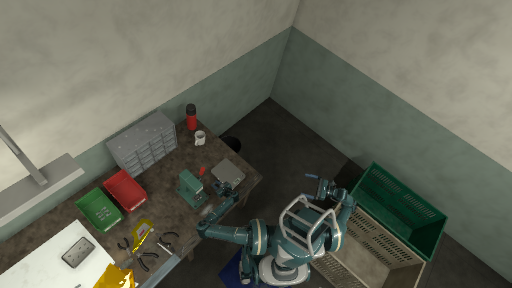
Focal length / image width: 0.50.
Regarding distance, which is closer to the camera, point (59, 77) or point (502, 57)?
point (59, 77)

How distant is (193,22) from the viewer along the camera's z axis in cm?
158.2

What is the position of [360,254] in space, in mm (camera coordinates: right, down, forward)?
(1025, 1084, 2596)

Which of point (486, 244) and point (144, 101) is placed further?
point (486, 244)

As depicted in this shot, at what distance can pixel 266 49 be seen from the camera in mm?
2551

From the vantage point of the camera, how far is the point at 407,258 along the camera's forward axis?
2289mm

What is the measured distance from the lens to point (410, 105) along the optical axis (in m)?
2.325

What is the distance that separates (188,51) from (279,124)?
5.839 ft

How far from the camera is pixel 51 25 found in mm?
1016

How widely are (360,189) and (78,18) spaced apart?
9.469ft

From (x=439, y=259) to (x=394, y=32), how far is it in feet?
7.570

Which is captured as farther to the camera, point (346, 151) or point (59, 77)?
point (346, 151)

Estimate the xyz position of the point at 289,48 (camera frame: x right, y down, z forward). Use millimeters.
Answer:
(358, -1022, 2831)

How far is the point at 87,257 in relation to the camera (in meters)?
1.552

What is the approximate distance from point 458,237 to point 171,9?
342.8 centimetres

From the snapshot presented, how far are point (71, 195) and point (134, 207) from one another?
44.1 centimetres

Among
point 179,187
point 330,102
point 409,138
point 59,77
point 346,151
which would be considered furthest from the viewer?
point 346,151

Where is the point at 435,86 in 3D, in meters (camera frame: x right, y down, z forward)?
(1.427, -0.457, 2.104)

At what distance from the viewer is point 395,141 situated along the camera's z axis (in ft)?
8.664

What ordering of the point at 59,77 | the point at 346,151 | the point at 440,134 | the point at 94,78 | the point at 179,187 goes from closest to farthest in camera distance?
the point at 59,77 → the point at 94,78 → the point at 179,187 → the point at 440,134 → the point at 346,151

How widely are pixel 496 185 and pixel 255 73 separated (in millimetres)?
2355

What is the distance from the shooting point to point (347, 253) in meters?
2.578

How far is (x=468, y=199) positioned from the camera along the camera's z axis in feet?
8.160
